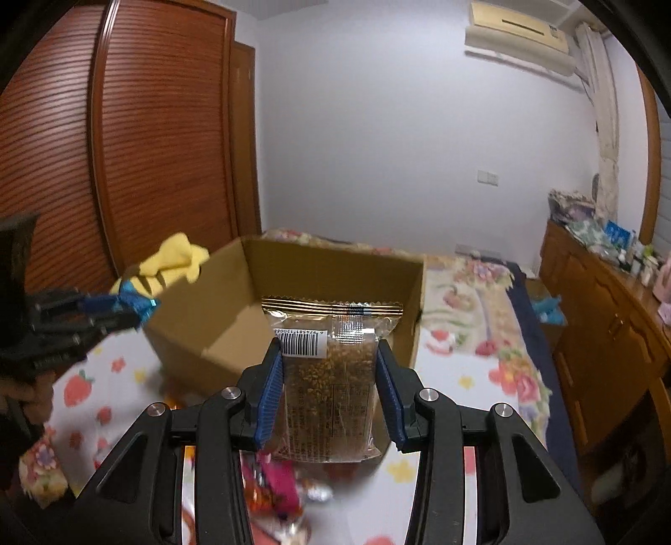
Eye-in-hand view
* **the spot at pixel <285, 371> distance from lens:** 0.11 meters
* **straight-line distance the spot at pixel <285, 371> to the spot at pixel <528, 268>:** 2.30 meters
* **nearest to cam (the spot at pixel <186, 195>|the spot at pixel <429, 242>):** the spot at pixel <186, 195>
* **viewer distance to the spot at pixel <390, 236>:** 2.07 meters
* **closer to viewer the spot at pixel <528, 268> vs the spot at pixel <440, 289>:** the spot at pixel <440, 289>
* **measured distance the spot at pixel <186, 195> to the spot at pixel <440, 289>:** 1.18 meters
* **the spot at pixel <466, 249> observed depth:** 1.87 meters
